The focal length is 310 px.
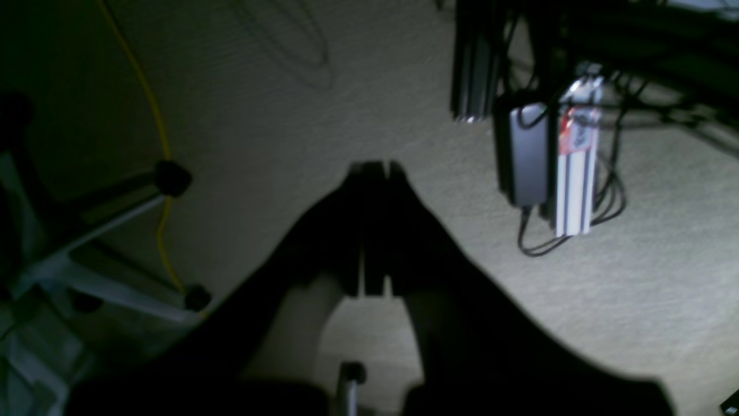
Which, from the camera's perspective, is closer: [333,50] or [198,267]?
[333,50]

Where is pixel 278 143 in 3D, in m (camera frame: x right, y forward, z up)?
(-0.205, 0.665, 0.143)

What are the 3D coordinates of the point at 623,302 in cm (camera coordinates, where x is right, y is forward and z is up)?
(62.9, 78.9, -23.1)

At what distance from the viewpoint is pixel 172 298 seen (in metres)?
0.946

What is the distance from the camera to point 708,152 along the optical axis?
0.571 meters

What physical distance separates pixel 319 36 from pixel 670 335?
1119mm

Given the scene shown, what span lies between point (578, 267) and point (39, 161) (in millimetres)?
1398

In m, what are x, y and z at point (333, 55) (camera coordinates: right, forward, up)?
(-0.077, 0.572, 0.284)

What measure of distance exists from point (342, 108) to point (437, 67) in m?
0.190

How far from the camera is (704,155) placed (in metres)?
0.576

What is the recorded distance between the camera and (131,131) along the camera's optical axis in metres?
0.722

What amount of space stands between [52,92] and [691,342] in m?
1.712

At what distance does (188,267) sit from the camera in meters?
0.920

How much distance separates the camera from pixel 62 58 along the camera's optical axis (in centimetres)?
66.4

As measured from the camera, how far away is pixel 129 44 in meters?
0.625

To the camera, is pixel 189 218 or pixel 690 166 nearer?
pixel 690 166

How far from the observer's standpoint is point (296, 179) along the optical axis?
70.2 cm

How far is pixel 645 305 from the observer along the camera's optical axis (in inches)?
30.84

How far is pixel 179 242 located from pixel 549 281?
0.987 meters

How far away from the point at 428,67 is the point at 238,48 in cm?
35.9

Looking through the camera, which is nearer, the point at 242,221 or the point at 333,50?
the point at 333,50
